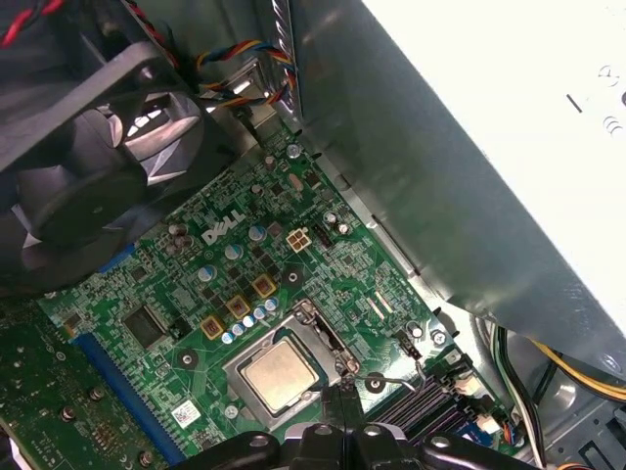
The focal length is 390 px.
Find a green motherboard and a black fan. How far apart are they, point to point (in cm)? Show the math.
Green motherboard: pixel (190, 315), depth ≈ 21.7 cm
Black fan: pixel (110, 141), depth ≈ 11.4 cm
Gap across the image ≈ 7.2 cm
Depth gap = 21.7 - 11.4 = 10.3 cm
Total distance = √(gap across the image² + depth gap²) = √(7.2² + 10.3²) = 12.6 cm
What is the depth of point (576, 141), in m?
0.076
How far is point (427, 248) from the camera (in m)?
0.167
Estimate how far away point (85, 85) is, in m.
0.074
